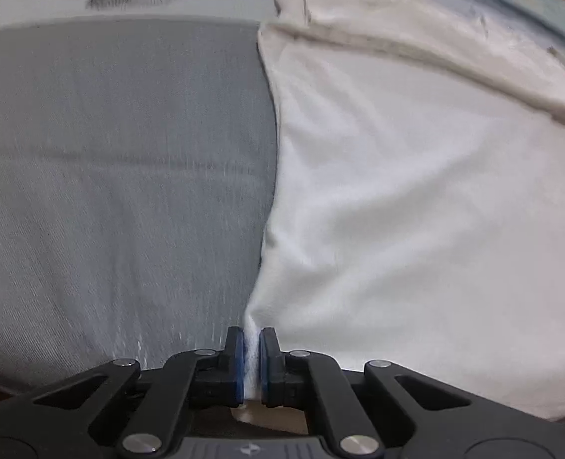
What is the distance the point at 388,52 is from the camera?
340mm

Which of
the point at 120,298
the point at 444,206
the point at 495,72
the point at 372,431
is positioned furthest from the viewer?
the point at 495,72

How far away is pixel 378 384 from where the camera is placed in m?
0.09

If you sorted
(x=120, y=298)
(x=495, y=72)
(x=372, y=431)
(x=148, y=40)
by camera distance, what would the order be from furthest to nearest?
(x=495, y=72)
(x=148, y=40)
(x=120, y=298)
(x=372, y=431)

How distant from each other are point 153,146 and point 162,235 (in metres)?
0.07

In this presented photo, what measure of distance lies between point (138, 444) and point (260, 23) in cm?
38.4

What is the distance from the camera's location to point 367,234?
225mm

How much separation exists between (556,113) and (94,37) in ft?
1.84

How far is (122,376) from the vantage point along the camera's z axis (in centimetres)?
8.2

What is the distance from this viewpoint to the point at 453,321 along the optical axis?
0.678ft

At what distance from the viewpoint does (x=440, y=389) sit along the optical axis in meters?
0.08

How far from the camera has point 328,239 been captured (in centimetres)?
21.8

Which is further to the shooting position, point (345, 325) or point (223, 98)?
point (223, 98)

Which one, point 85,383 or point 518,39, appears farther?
point 518,39

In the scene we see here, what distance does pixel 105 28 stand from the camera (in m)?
0.31

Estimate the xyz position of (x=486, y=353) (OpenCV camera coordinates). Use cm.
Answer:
(12.9, 7.5, 19.9)

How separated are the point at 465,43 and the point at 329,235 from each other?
36.0 cm

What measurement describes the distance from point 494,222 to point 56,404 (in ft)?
0.94

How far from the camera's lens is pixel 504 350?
0.662 ft

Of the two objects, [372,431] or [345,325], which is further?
[345,325]

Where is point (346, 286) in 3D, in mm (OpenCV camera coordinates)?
(35, 31, 201)

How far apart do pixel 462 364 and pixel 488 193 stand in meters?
0.14

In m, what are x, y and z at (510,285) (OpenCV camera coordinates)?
(0.164, 0.038, 0.227)
